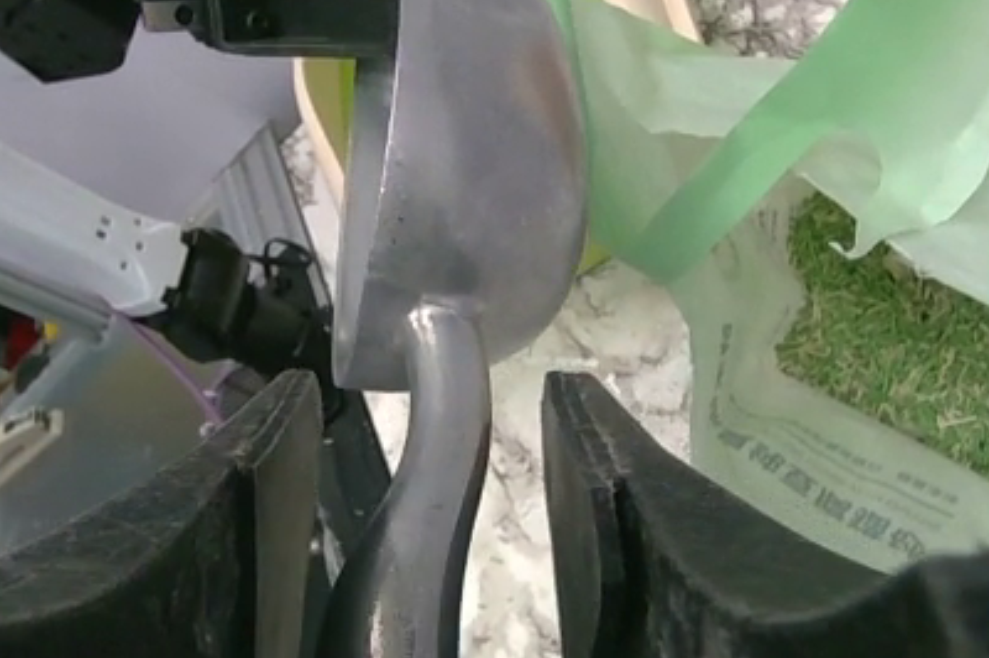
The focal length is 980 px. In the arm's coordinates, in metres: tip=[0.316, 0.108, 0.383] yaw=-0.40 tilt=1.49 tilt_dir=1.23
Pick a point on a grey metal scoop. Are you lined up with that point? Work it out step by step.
Grey metal scoop: at (463, 226)
Where the gripper would land if it went straight down: (435, 390)
Gap right in the image: about 0.007 m
Gap up in the image: about 0.027 m
Image right, in the arm's axes = (cos(yaw), sin(yaw)) = (cos(-0.40), sin(-0.40)) = (0.921, -0.389)
Image up, in the arm's axes = (-sin(yaw), cos(yaw)) = (0.389, 0.921)
Move = gap right * image right + gap up * image up = 0.007 * (0.921, -0.389) + 0.027 * (0.389, 0.921) = (0.017, 0.022) m
Goal = tip + move = (0.316, 0.108) + (0.017, 0.022) = (0.333, 0.130) m
Length of the move = sqrt(0.017^2 + 0.022^2) = 0.028 m
Lined up (within 0.02 m)? 0.028 >= 0.02, so no
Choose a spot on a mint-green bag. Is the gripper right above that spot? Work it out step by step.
Mint-green bag: at (943, 115)
Where the gripper would land if it went straight down: (435, 390)
Gap right in the image: about 0.068 m
Gap up in the image: about 0.114 m
Image right, in the arm's axes = (cos(yaw), sin(yaw)) = (cos(-0.40), sin(-0.40)) = (0.921, -0.389)
Image up, in the arm's axes = (-sin(yaw), cos(yaw)) = (0.389, 0.921)
Move = gap right * image right + gap up * image up = 0.068 * (0.921, -0.389) + 0.114 * (0.389, 0.921) = (0.107, 0.079) m
Goal = tip + move = (0.316, 0.108) + (0.107, 0.079) = (0.423, 0.187) m
Length of the move = sqrt(0.107^2 + 0.079^2) = 0.133 m
Lined up (within 0.02 m)? 0.133 >= 0.02, so no
